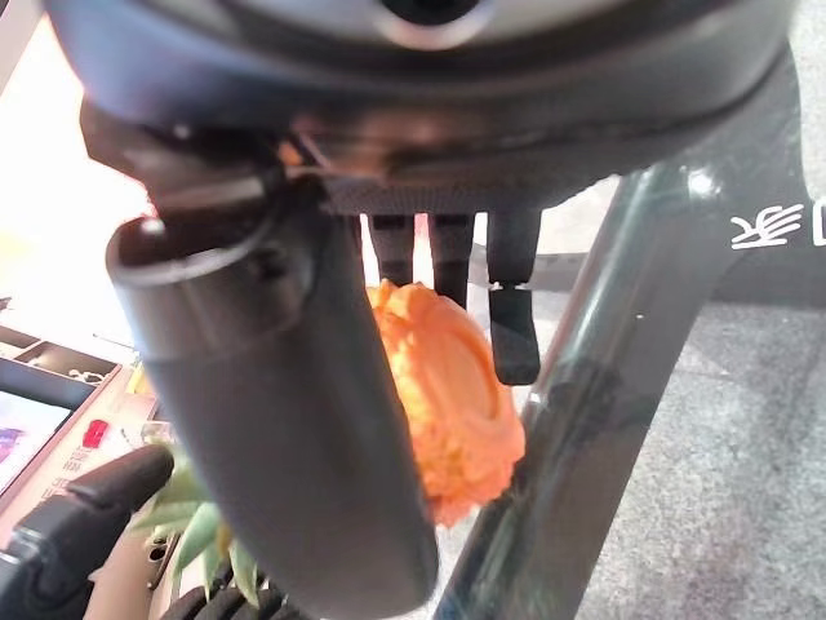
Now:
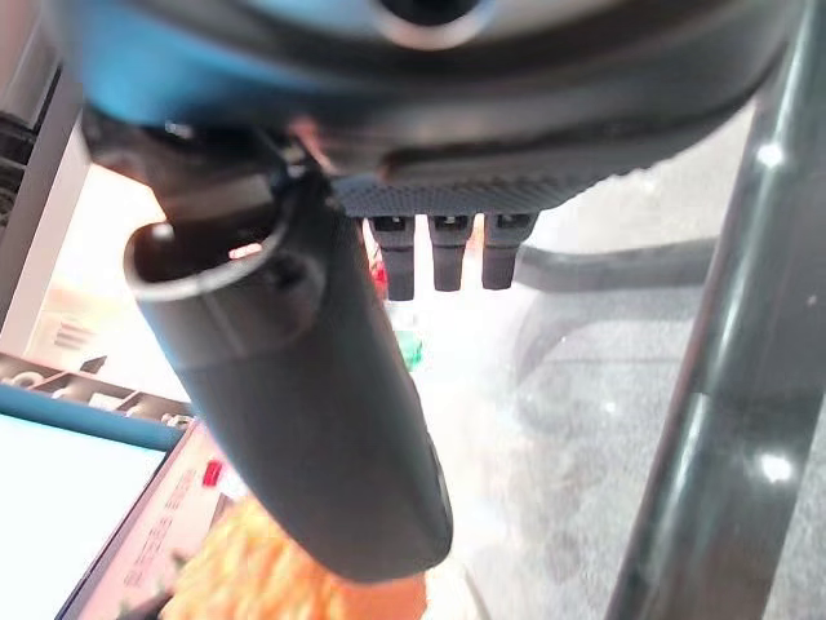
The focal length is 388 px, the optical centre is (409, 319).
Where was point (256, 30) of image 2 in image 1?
on the gripper
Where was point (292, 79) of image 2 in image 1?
on the gripper
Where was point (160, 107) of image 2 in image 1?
on the gripper
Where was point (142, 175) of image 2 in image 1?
on the gripper
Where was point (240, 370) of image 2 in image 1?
on the gripper
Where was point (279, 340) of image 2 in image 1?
on the gripper
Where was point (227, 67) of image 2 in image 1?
on the gripper
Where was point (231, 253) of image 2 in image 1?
moved
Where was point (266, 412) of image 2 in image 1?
on the gripper
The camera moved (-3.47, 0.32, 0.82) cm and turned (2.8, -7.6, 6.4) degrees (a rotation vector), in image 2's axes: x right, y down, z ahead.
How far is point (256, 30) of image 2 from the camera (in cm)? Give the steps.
In image 1: it moves with the camera, so can't triangulate
Depth by eye ≈ 4.2 cm
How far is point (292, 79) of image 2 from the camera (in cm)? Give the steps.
In image 1: it moves with the camera, so can't triangulate
Depth by eye ≈ 4.6 cm
